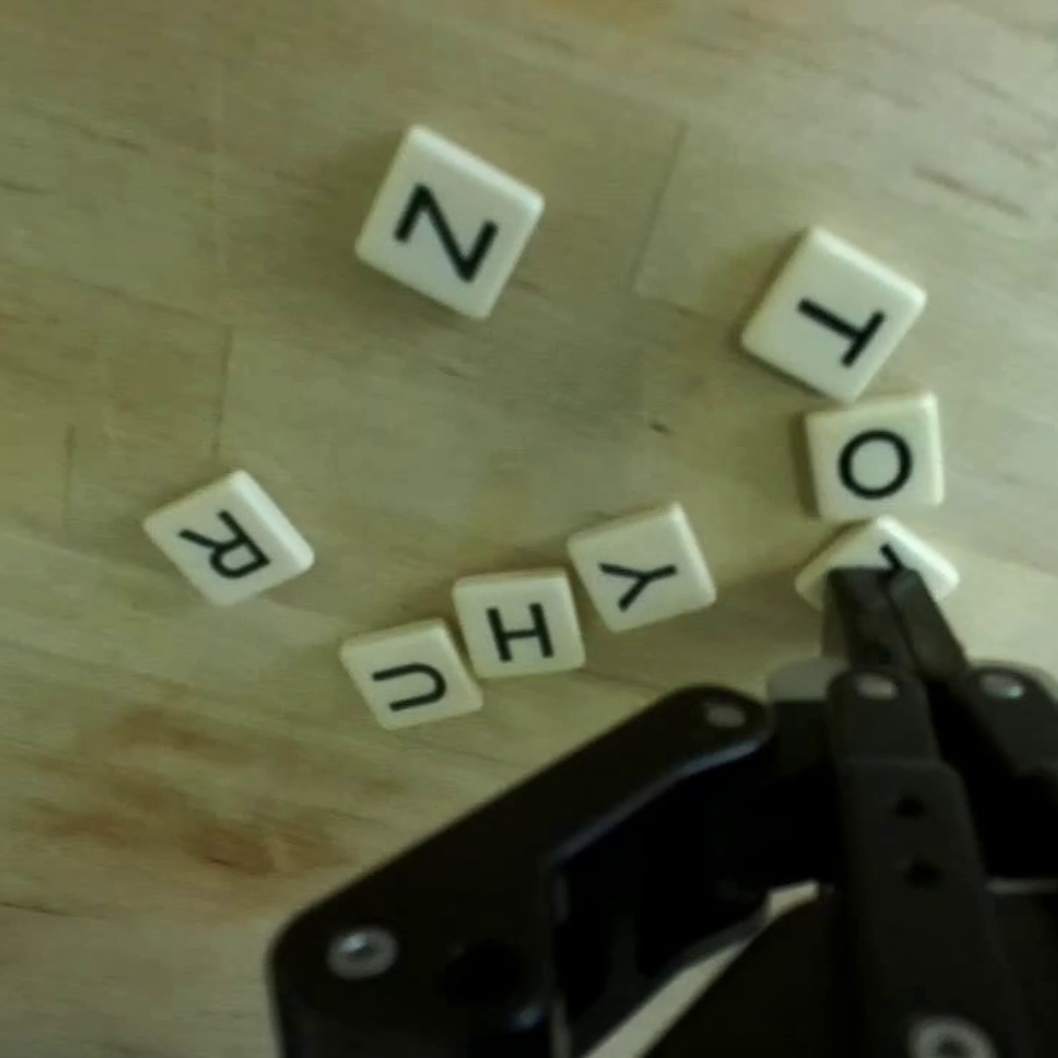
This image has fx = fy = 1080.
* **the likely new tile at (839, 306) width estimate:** 19 mm
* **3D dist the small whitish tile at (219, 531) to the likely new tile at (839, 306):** 98 mm
